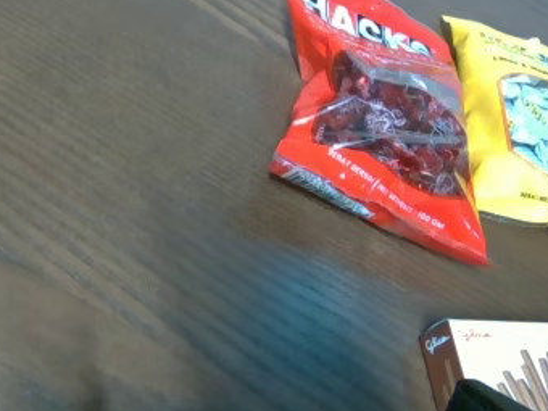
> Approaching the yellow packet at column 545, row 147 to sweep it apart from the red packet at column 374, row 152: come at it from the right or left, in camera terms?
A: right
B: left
B
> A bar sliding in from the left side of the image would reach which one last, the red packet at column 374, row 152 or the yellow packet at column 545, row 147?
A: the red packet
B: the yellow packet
B
